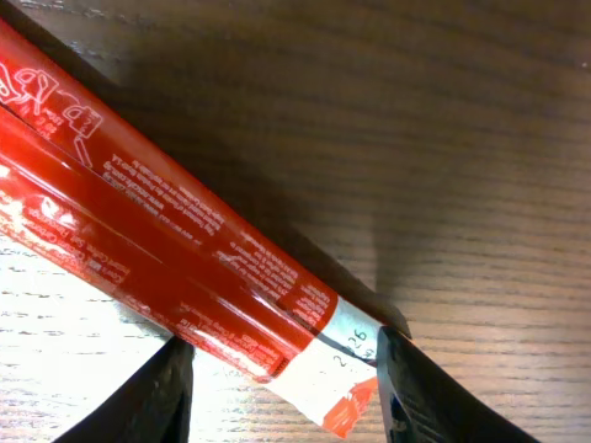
Operator: camera to the spot at (227, 106) distance pls
Robot: Estimated at 7.7 cm.
Operator: For this image, is the spot at (76, 245) less than 10 cm away from the camera? Yes or no?
Robot: Yes.
Operator: What is the distance between the spot at (159, 267) and the spot at (49, 304), measured point to point?
Robot: It's about 3.0 cm.
Operator: Checking: how far is the spot at (318, 23) from my camera right now?
Robot: 7.5 cm or so.
Operator: Which of the spot at (159, 267) and the spot at (501, 241) is the camera farther from?
Robot: Farther: the spot at (501, 241)
Operator: Can you estimate how far the spot at (318, 23) is from the spot at (76, 245)?
Robot: 6.1 cm
